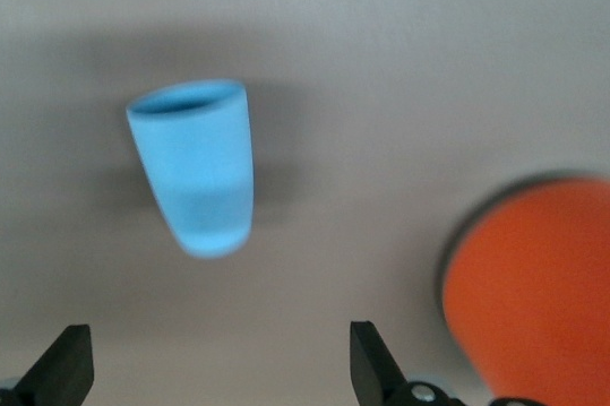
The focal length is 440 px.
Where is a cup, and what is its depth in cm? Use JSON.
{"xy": [191, 126], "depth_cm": 26.2}
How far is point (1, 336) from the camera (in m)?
0.376
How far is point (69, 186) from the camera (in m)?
0.331
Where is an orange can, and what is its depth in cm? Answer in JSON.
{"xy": [525, 270], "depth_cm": 27.5}
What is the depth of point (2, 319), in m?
0.371
